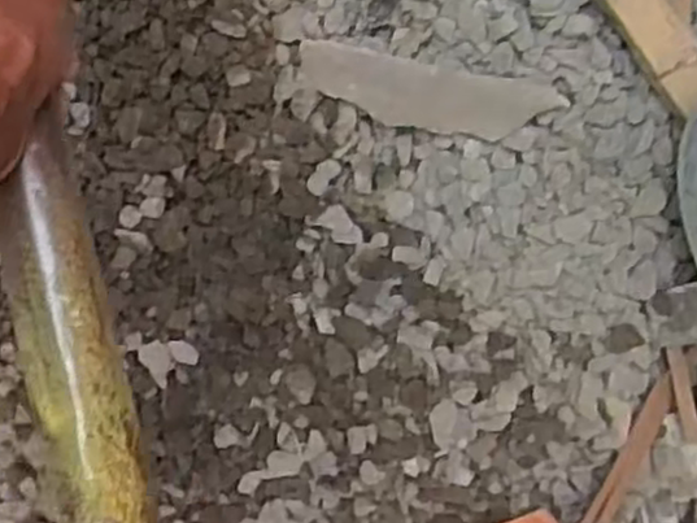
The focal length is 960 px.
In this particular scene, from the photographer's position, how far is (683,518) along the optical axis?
839 millimetres

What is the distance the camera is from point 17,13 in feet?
1.159

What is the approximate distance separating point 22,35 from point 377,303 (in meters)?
0.512

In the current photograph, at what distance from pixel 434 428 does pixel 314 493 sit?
0.398ft

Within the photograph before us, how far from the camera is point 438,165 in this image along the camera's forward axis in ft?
2.643

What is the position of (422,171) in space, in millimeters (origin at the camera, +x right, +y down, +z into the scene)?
(63, -77, 823)

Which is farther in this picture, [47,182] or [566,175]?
[566,175]

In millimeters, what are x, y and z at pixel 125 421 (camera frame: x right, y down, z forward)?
(-90, 64, 395)

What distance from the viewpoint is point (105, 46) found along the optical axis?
2.607 feet

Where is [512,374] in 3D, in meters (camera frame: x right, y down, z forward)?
(0.135, 0.093, 0.812)

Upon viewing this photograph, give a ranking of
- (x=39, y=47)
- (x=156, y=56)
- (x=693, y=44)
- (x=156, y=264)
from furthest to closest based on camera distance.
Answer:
(x=156, y=264) > (x=156, y=56) > (x=693, y=44) > (x=39, y=47)

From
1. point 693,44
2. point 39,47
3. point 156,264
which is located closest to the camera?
point 39,47

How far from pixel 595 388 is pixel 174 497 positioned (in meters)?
0.372

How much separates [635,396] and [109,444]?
0.511 meters

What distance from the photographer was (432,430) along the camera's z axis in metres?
0.822

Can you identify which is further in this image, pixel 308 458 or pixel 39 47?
pixel 308 458

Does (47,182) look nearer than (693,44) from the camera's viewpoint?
Yes

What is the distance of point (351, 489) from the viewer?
0.846 m

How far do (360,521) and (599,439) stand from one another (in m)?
0.221

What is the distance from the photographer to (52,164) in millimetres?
390

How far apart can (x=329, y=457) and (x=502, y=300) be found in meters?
0.200

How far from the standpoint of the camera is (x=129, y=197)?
2.834ft

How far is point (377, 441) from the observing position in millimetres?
824
